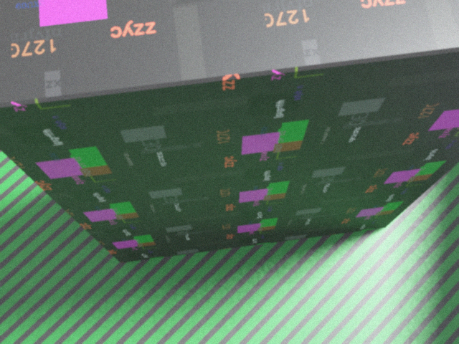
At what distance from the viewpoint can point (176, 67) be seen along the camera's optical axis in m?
0.147

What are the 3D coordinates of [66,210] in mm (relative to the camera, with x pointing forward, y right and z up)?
(235, -62, -15)

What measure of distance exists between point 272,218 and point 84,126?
15.2 centimetres

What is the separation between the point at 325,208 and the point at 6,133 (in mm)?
170

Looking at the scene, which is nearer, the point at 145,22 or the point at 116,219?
the point at 145,22

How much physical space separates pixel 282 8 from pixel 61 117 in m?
0.061

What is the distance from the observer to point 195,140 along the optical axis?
18.2 cm

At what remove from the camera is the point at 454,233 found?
0.359m

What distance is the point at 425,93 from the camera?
171mm

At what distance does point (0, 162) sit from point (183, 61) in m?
0.260

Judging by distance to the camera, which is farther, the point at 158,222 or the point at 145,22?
the point at 158,222

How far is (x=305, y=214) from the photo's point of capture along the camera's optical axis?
298 millimetres

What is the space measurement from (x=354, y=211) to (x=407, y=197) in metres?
0.027

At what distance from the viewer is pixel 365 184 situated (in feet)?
0.846

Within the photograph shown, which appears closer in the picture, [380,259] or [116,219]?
[116,219]

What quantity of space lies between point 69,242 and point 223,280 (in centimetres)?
9.2

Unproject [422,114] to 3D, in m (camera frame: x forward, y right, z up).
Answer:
(0.187, 0.058, 0.017)

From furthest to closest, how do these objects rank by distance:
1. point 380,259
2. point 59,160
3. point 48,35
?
point 380,259, point 59,160, point 48,35

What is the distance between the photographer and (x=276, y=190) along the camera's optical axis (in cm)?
24.8

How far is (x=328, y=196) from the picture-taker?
0.270 m

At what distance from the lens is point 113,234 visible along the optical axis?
284mm

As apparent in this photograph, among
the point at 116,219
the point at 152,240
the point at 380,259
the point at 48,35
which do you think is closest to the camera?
the point at 48,35

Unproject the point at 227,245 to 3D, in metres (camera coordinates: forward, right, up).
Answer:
(0.346, -0.001, -0.041)
